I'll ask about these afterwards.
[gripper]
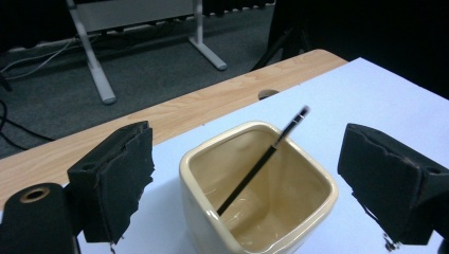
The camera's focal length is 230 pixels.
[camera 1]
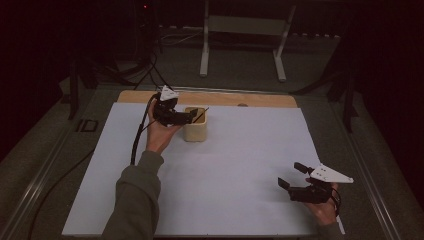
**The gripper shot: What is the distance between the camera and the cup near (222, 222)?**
Seen from the camera, the cup near (222, 222) lies at a depth of 125 mm.

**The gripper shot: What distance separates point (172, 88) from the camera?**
Point (172, 88) appears at a camera distance of 1407 mm.

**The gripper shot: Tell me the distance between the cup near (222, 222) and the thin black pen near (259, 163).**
Between the cup near (222, 222) and the thin black pen near (259, 163), the distance is 77 mm.

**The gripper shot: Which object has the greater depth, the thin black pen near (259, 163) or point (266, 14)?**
In terms of distance to the camera, between the thin black pen near (259, 163) and point (266, 14) the larger belongs to point (266, 14).

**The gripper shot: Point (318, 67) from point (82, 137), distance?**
Measured in 3D, the distance from point (318, 67) to point (82, 137) is 463 mm.

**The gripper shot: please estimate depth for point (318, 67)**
The photo places point (318, 67) at a depth of 496 mm.

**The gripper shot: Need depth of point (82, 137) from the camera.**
By my estimate, point (82, 137) is 328 mm from the camera.

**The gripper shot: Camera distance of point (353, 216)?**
Seen from the camera, point (353, 216) lies at a depth of 247 mm.

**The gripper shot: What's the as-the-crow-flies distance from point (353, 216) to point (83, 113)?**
As the crow flies, point (353, 216) to point (83, 113) is 1332 mm.

